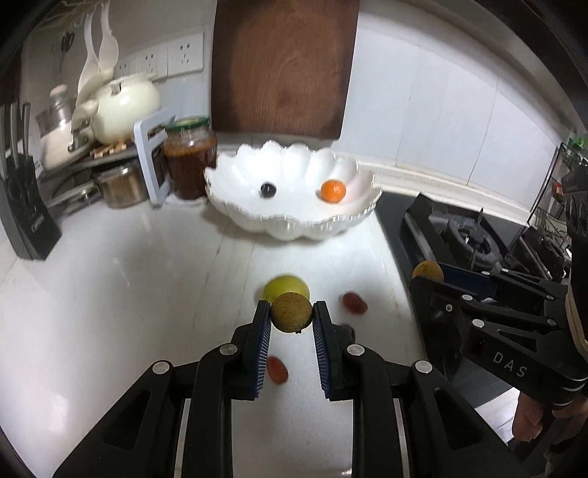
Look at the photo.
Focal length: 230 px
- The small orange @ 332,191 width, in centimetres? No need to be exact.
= 5
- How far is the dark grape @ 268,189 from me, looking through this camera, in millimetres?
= 378
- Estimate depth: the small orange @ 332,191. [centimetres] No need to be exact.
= 38
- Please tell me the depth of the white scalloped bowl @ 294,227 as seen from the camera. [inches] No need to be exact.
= 10
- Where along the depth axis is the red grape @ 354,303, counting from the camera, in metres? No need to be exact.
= 0.24
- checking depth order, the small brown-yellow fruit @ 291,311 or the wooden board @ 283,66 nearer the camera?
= small brown-yellow fruit
